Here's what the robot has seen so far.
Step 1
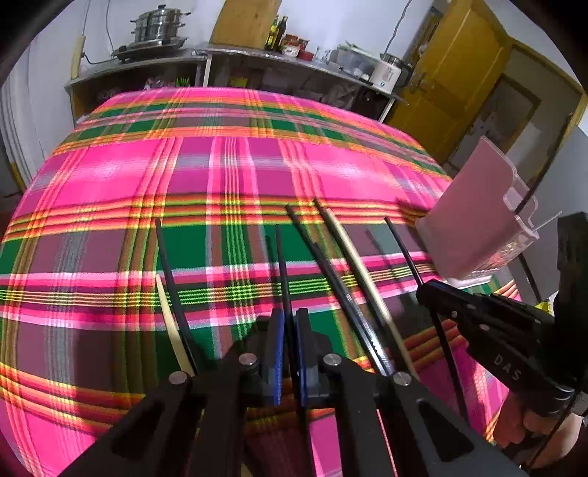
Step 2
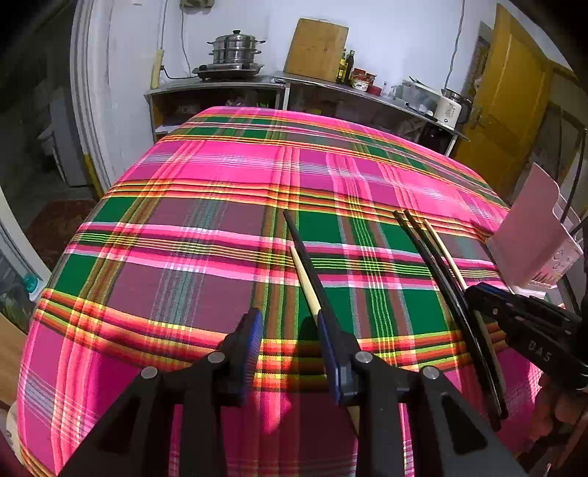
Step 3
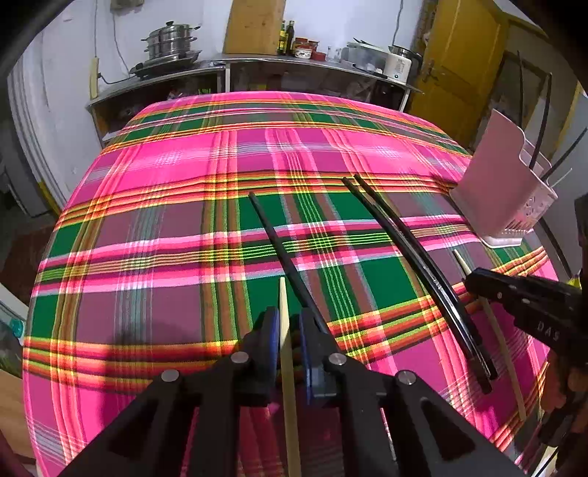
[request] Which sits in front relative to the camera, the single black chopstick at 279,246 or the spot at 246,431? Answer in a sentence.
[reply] The single black chopstick at 279,246 and the spot at 246,431 differ in depth, and the closer of them is the spot at 246,431.
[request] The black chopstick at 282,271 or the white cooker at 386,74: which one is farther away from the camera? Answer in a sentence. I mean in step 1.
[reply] In terms of distance to the camera, between the black chopstick at 282,271 and the white cooker at 386,74 the larger belongs to the white cooker.
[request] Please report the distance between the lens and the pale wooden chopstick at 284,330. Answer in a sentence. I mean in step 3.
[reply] The camera's distance to the pale wooden chopstick at 284,330 comes out to 4.5 inches.
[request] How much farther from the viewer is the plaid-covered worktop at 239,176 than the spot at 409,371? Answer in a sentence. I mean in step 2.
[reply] Seen from the camera, the plaid-covered worktop at 239,176 lies further off than the spot at 409,371 by about 5.8 inches.
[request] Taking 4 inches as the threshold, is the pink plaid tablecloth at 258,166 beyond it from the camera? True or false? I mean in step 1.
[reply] true
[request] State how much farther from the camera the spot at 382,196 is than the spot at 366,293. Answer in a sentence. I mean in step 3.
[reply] Behind the spot at 366,293, at a greater camera distance, sits the spot at 382,196, by 2.4 inches.
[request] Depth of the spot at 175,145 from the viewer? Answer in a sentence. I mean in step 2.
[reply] The spot at 175,145 sits 10.0 inches from the camera.
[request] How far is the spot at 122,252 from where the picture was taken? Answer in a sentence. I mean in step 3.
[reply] The picture puts the spot at 122,252 at a depth of 5.3 inches.
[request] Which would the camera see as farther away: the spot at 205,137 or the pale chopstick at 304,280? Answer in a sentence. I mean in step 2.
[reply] Between the pale chopstick at 304,280 and the spot at 205,137, the one that lies farther from the camera is the spot at 205,137.
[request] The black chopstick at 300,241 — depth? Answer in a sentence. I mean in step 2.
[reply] The black chopstick at 300,241 has a depth from the camera of 6.7 inches.
